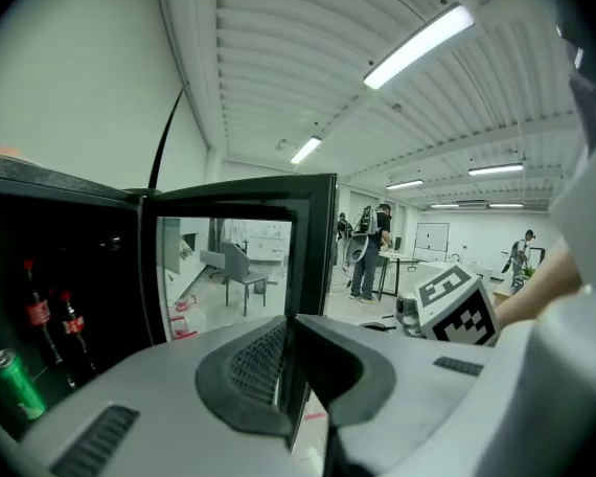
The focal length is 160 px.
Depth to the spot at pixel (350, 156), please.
about 142.4 in

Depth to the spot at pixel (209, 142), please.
about 103.0 in

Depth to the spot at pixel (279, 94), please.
about 71.6 in

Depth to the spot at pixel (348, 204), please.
about 196.0 in

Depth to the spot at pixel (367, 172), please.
about 167.5 in

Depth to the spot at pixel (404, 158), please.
about 123.5 in

